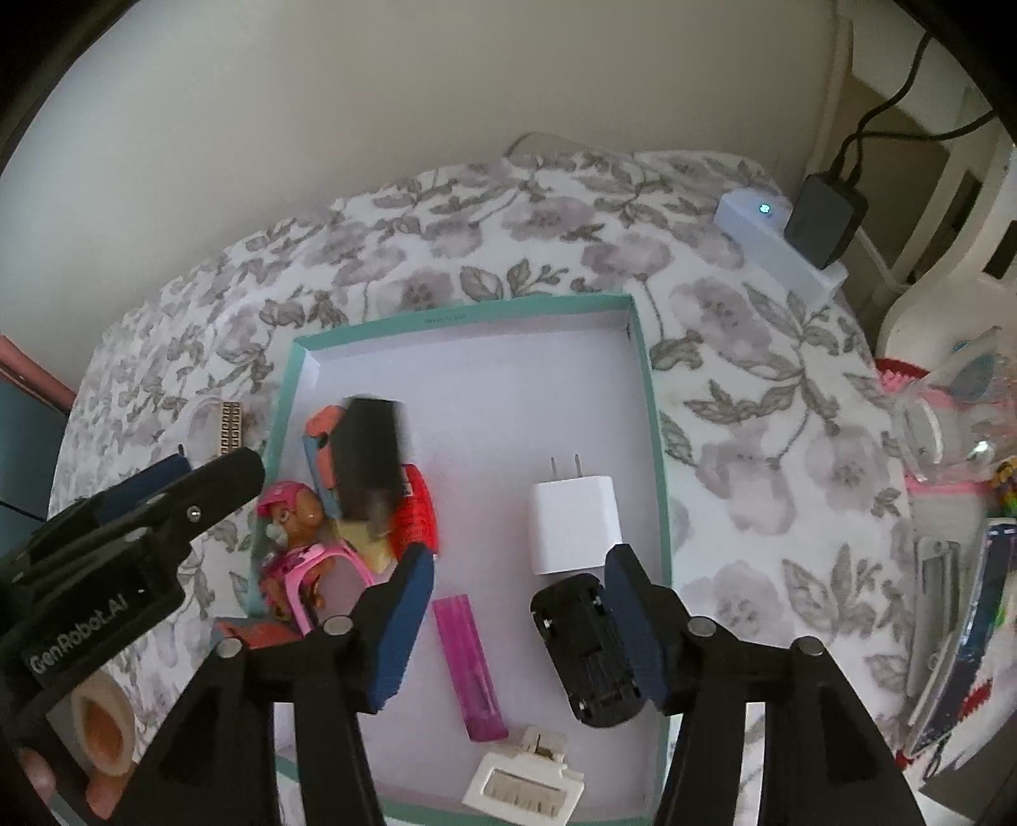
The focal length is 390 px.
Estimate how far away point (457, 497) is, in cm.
21.3
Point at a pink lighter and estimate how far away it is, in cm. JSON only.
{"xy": [470, 667], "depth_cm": 17.2}
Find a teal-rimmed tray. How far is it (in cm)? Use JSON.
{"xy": [648, 413], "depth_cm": 19.9}
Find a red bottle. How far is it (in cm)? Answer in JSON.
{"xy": [416, 508], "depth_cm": 19.6}
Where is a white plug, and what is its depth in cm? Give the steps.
Position in the image: (575, 524)
Edges: (530, 518), (616, 507)
Size in the image = √((616 - 530)² + (518 - 507)²) = 87 px
Physical size ≈ 4.0 cm
Distance = focal length × physical size / size in the image = 390 × 4.0 / 87 = 17.9 cm
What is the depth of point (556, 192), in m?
0.297
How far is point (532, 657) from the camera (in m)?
0.177
